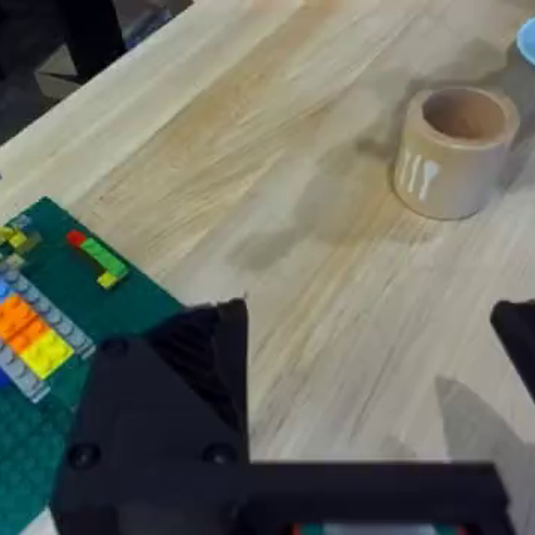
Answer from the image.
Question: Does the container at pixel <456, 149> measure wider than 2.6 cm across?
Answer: yes

